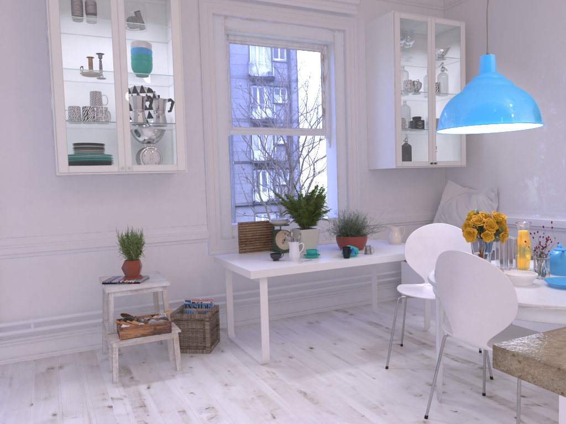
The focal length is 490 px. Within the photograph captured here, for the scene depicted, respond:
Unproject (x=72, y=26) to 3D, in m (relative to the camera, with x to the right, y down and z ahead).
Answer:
(-1.30, -1.15, 3.03)

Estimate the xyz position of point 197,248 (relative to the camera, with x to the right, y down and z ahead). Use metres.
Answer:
(-0.67, 0.28, 3.85)

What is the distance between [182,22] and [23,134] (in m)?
1.41

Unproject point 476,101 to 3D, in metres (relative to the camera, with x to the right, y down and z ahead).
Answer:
(1.01, -0.57, 2.55)

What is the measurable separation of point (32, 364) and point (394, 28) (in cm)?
372

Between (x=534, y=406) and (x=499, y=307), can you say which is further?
(x=534, y=406)

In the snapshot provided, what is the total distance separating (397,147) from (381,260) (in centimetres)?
122

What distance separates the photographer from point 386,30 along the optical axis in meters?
4.18

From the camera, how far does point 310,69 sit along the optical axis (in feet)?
14.4

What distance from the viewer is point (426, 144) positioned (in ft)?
14.1

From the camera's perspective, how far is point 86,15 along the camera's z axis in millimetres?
3062

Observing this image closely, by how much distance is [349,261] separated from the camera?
10.7 feet

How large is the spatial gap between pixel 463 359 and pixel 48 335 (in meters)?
2.78

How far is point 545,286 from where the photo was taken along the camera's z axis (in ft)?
7.49

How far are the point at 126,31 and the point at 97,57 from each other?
0.26 m

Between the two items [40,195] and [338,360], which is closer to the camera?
[338,360]

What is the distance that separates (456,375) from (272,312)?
1.70 meters

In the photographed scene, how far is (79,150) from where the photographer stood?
308 centimetres

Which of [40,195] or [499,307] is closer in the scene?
[499,307]

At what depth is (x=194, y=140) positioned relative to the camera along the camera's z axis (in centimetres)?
380

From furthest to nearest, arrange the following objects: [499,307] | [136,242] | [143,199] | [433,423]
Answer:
[143,199] → [136,242] → [433,423] → [499,307]

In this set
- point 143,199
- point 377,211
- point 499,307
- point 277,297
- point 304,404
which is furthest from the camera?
point 377,211

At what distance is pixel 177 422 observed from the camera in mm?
2384
